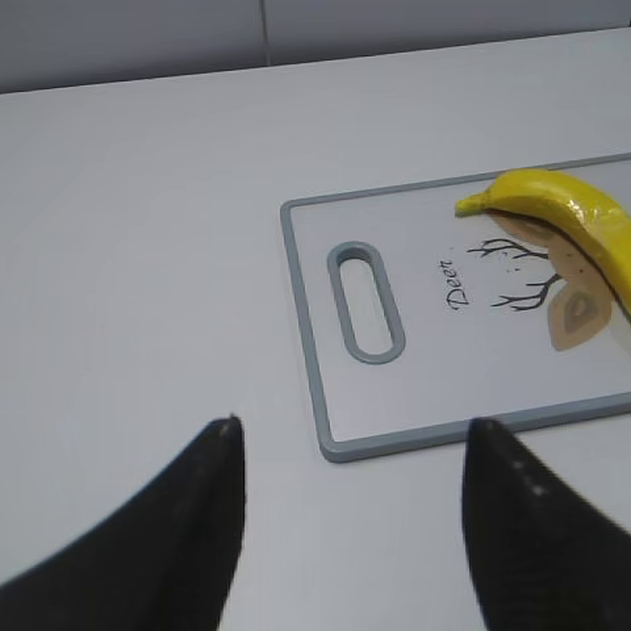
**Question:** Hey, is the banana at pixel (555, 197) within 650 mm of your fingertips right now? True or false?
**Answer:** true

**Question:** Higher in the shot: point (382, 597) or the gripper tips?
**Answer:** the gripper tips

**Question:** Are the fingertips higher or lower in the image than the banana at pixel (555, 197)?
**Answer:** lower

